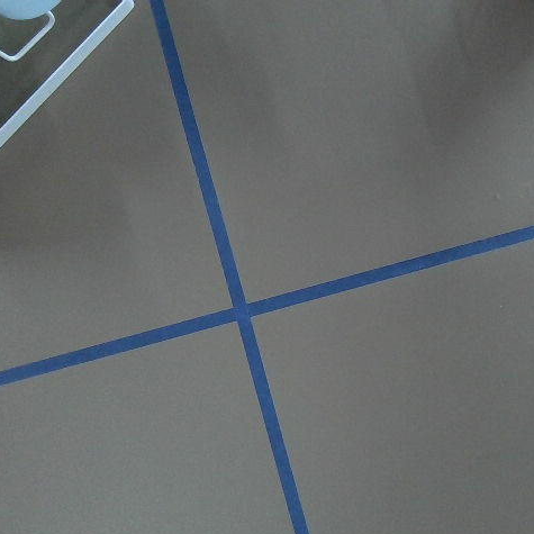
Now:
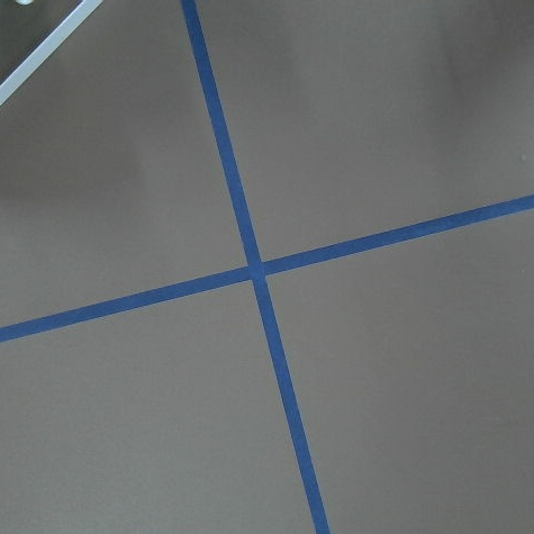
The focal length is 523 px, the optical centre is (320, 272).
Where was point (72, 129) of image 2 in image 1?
[60, 179]
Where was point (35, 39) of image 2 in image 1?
[24, 93]
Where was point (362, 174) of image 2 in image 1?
[342, 216]
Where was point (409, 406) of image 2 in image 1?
[394, 441]
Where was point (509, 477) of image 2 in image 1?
[494, 509]
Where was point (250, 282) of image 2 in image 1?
[235, 324]
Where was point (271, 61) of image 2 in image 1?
[252, 109]
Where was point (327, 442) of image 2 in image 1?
[314, 478]
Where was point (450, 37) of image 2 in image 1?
[424, 83]
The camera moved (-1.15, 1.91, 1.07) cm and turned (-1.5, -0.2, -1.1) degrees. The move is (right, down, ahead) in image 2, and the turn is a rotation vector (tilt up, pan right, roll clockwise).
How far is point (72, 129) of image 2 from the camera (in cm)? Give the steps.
Same point in image 1: (60, 179)
Lens distortion: small
With the camera's turn undone = (60, 179) rotated by (1.5, 0.2, 1.1) degrees = (63, 160)
Parallax in y = 160 − 129 = 31 px
Pixels from centre = 160 − 272 = -112 px
Depth = (focal length × move down − pixels from centre × move ahead) / parallax = (523 × 1.91 − (-112) × 1.07) / 31 = (998.93 − (-119.84)) / 31 = 1118.77 / 31 = 36.1 cm
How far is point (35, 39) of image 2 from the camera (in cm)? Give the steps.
Same point in image 1: (24, 93)
Lens distortion: small
With the camera's turn undone = (24, 93) rotated by (1.5, 0.2, 1.1) degrees = (27, 72)
Parallax in y = 72 − 39 = 33 px
Pixels from centre = 72 − 272 = -200 px
Depth = (focal length × move down − pixels from centre × move ahead) / parallax = (523 × 1.91 − (-200) × 1.07) / 33 = (998.93 − (-214)) / 33 = 1212.93 / 33 = 36.8 cm
